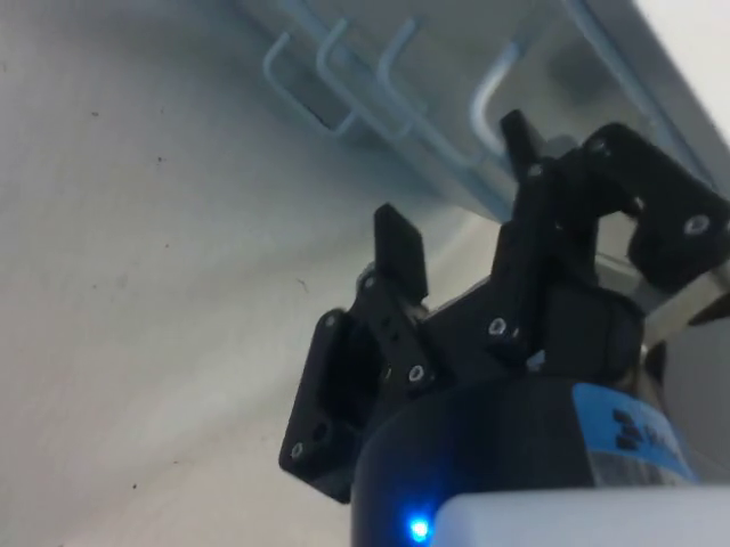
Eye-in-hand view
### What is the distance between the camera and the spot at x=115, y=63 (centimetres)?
43.7 centimetres

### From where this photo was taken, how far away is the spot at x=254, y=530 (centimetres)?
59.3 centimetres

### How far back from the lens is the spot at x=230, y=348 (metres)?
0.529 metres

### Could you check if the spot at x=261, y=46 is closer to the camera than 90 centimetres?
yes

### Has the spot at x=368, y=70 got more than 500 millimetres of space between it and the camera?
no

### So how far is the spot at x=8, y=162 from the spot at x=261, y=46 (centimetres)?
17.6 centimetres

